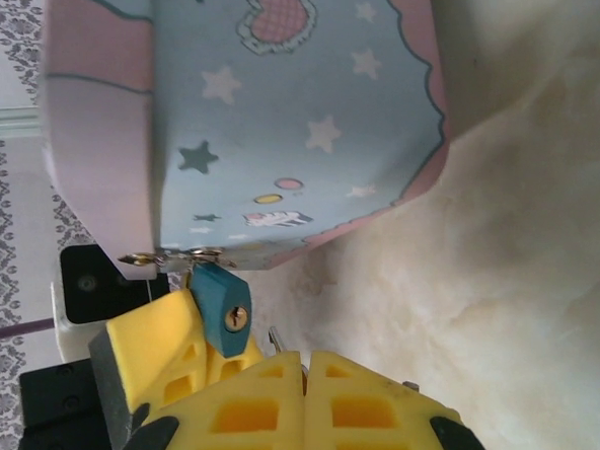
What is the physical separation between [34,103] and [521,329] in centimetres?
86.2

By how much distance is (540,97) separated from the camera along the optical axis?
0.084m

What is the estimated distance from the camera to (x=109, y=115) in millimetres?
68

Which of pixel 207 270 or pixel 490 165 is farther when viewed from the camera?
pixel 207 270

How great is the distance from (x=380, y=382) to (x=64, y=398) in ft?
0.498

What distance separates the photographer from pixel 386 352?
0.538ft

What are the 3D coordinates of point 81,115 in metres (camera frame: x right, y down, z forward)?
(-0.037, -0.018, 0.067)

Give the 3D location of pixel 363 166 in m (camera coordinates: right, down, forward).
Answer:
(0.014, -0.013, 0.089)

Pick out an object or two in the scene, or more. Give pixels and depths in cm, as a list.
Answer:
- pale blue cartoon tin (284, 105): 7.8 cm
- key (276, 338): 31.7 cm
- teal padlock (223, 309): 12.3 cm

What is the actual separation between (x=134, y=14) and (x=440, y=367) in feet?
0.426

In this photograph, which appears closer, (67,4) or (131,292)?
(67,4)

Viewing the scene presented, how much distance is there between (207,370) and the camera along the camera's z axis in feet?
0.460

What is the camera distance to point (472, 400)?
0.393 ft

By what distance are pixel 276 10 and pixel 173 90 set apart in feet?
0.089

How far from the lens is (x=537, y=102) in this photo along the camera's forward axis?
0.085 meters

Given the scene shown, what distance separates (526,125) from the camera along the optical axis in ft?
0.290

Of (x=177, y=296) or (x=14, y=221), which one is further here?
(x=14, y=221)

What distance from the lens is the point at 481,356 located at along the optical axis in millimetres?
114
